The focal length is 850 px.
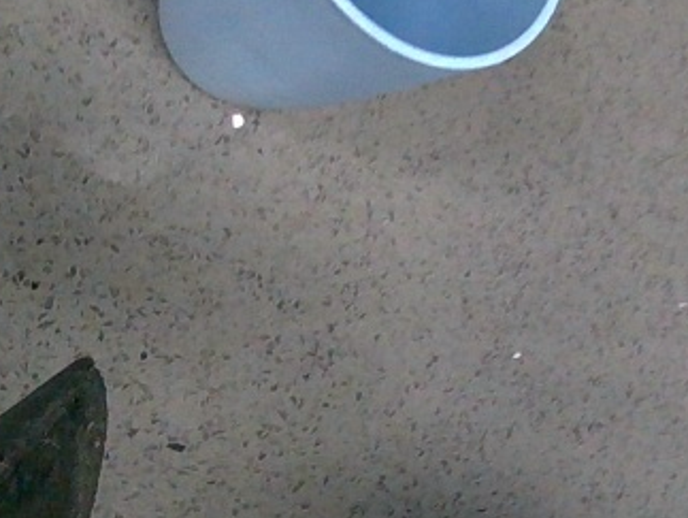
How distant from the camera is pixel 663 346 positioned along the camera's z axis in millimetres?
362

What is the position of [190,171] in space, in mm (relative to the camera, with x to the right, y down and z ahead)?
(-45, -26, 254)

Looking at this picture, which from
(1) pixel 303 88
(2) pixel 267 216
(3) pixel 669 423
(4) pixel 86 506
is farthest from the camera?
(3) pixel 669 423

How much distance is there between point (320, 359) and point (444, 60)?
0.127 m

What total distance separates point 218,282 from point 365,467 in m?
0.080

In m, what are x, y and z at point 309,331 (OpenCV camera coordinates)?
(-0.011, 0.023, 0.273)

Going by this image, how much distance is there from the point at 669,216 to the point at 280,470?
0.691 feet

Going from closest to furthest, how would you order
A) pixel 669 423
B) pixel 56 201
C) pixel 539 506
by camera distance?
pixel 56 201, pixel 539 506, pixel 669 423

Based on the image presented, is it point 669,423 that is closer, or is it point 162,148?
point 162,148

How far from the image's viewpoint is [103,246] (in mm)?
240

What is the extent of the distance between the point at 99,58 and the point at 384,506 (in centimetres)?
16.7

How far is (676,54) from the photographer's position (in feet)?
1.241

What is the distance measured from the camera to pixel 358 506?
27.9 centimetres

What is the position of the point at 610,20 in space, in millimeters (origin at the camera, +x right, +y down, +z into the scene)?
(114, -102, 356)

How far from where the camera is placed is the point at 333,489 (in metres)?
0.274

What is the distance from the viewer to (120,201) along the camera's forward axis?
24.3 centimetres

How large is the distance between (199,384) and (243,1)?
4.56 inches

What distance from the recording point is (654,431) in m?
0.356

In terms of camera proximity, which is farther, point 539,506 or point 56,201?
point 539,506

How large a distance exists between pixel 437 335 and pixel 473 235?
0.040 m

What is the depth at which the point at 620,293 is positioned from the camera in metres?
0.350

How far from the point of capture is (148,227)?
247 mm

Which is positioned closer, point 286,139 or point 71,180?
point 71,180
